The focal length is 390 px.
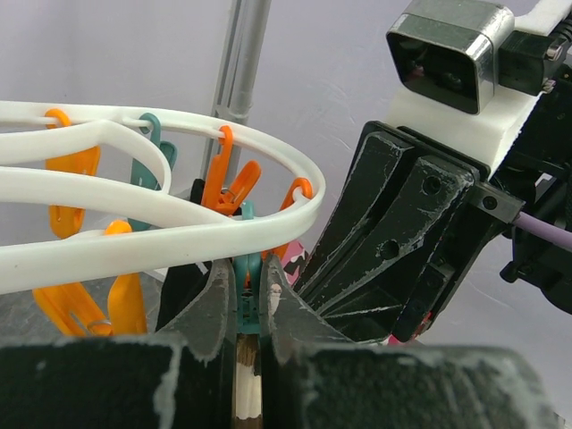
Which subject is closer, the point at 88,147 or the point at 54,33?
the point at 88,147

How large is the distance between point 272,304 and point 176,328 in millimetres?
25

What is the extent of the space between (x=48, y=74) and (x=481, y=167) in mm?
523

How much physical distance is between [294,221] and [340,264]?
0.052 m

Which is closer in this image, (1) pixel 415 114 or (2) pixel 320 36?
(1) pixel 415 114

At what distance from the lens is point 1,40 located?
416 mm

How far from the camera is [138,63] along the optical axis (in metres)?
0.587

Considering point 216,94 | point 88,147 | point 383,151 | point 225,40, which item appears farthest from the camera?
point 216,94

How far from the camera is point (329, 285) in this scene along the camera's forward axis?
18.0 cm

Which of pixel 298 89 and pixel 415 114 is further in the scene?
pixel 298 89

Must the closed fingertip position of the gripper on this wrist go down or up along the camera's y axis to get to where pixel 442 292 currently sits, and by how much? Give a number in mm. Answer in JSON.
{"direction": "down", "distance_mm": 20}

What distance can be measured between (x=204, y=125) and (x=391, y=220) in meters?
0.113

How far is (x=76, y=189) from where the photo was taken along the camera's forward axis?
0.362ft

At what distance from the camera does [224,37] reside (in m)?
0.718

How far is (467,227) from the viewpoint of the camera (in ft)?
0.609

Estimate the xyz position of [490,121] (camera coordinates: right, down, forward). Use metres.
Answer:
(0.087, -0.040, 0.172)

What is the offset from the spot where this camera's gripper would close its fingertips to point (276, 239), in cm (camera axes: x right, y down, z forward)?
(1.0, -1.0, -1.6)

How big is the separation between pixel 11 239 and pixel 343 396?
68.0 cm

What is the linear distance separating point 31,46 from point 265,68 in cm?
39.2

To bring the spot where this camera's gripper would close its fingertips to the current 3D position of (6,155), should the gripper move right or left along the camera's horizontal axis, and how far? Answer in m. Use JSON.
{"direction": "left", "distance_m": 0.086}

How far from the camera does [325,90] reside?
26.63 inches

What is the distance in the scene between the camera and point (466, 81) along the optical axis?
0.159 m

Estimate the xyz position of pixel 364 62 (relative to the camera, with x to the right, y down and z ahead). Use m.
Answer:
(0.123, -0.242, 0.625)

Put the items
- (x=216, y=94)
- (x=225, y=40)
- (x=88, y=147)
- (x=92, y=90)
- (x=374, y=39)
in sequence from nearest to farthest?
(x=88, y=147) < (x=92, y=90) < (x=374, y=39) < (x=225, y=40) < (x=216, y=94)

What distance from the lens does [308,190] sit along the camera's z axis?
163mm

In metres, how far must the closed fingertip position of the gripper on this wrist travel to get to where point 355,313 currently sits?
0.072

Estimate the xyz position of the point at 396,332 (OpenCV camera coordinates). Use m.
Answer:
(0.057, 0.062, 0.207)
